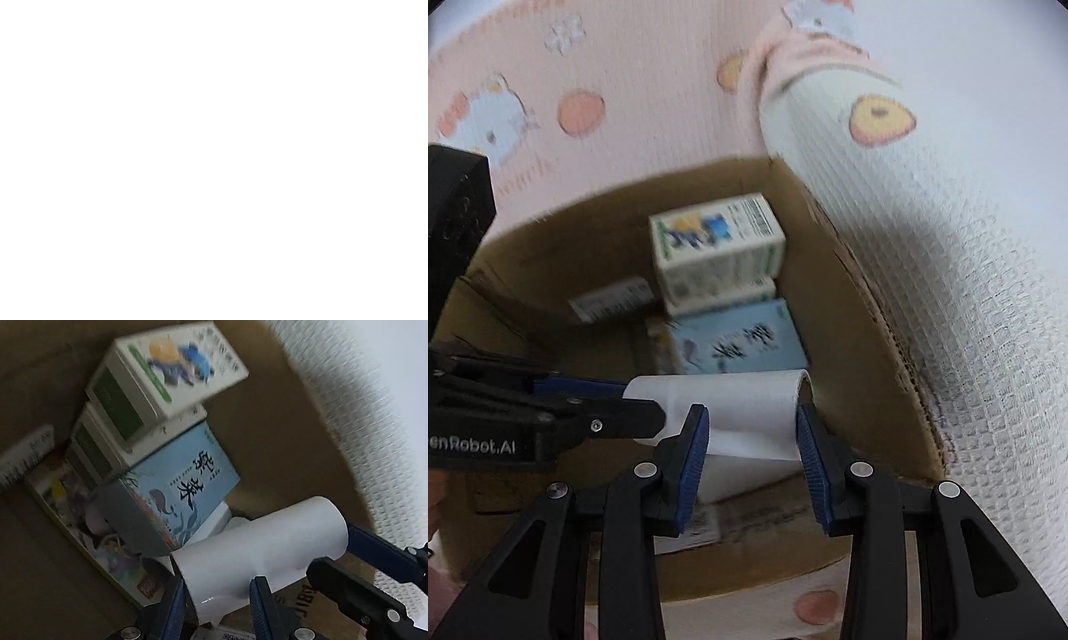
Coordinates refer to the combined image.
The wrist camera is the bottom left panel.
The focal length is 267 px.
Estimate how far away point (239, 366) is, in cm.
15.7
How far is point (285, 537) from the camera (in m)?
0.138
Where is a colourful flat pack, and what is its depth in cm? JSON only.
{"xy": [85, 527], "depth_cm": 20.7}
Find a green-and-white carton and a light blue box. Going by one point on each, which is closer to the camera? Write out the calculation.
Green-and-white carton: pixel (168, 367), depth ≈ 11.7 cm
Light blue box: pixel (181, 488), depth ≈ 17.9 cm
Depths: 11.7 < 17.9
Answer: green-and-white carton
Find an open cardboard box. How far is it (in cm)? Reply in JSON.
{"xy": [272, 341], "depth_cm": 14.9}
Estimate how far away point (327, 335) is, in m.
0.162
